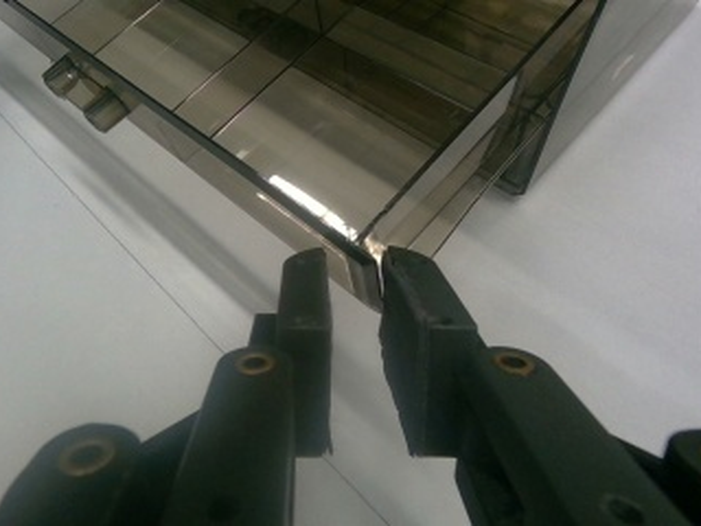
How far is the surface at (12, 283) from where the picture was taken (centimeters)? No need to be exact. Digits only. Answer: 16
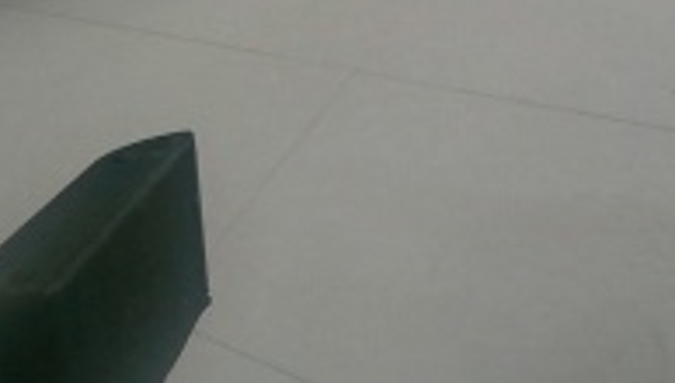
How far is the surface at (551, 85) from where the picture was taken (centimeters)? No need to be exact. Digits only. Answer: 20
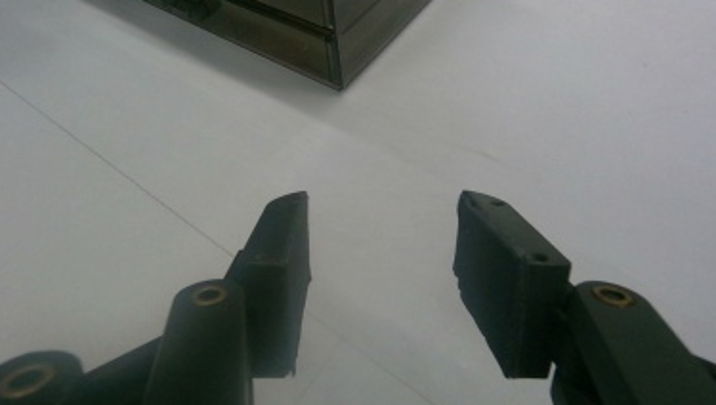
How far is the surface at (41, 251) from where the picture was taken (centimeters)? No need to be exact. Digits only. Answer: 19
